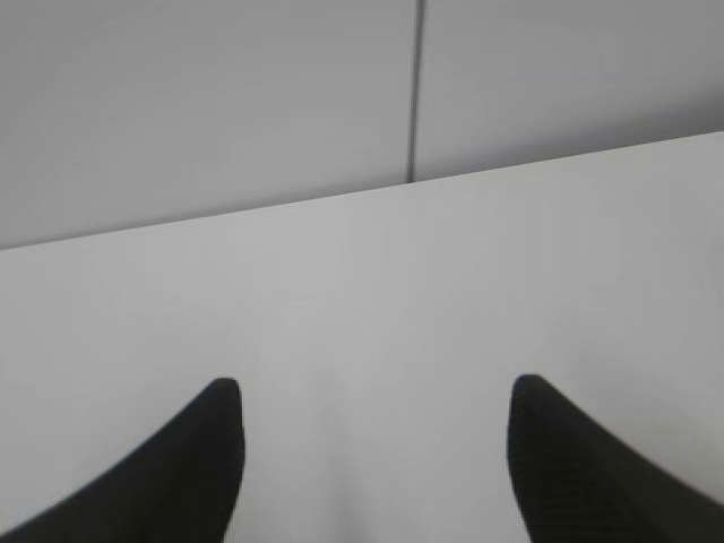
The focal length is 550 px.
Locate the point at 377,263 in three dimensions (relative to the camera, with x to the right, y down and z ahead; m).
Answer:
(0.012, 0.008, 0.429)

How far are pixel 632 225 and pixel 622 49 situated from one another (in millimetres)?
154

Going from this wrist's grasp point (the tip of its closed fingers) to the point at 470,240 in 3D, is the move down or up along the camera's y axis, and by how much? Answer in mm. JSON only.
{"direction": "up", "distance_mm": 45}

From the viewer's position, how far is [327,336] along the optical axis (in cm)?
37.7

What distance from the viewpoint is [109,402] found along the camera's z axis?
0.35 m

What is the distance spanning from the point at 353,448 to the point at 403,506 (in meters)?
0.04

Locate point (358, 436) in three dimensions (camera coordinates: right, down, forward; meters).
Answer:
(-0.002, 0.105, 0.319)

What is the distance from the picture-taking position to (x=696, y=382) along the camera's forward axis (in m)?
0.33

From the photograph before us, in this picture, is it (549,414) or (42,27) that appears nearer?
(549,414)

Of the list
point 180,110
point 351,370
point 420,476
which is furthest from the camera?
point 180,110

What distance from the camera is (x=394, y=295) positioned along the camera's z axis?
40.1cm

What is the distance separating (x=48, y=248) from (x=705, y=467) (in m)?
0.49

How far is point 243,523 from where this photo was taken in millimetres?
286

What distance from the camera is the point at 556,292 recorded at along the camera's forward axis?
0.39 metres

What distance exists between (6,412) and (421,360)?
0.26 metres

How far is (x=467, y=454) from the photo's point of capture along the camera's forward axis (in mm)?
307

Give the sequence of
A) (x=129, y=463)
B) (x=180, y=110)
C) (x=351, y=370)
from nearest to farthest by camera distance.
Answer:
(x=129, y=463) → (x=351, y=370) → (x=180, y=110)

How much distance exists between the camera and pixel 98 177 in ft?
1.50

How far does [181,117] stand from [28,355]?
0.20m

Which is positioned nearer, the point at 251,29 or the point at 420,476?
the point at 420,476

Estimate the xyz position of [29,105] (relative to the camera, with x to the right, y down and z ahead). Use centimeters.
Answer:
(-24.2, -10.8, 41.0)

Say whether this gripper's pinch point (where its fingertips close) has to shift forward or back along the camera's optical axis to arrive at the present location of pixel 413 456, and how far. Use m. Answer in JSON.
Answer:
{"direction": "forward", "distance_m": 0.188}

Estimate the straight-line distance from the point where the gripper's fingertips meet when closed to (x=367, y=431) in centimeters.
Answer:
21.2

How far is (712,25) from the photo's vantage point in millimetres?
475

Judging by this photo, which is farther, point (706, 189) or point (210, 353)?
point (706, 189)

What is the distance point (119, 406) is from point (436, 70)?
13.30 inches

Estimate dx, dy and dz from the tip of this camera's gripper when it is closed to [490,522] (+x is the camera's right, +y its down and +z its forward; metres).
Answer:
(0.061, 0.098, 0.159)
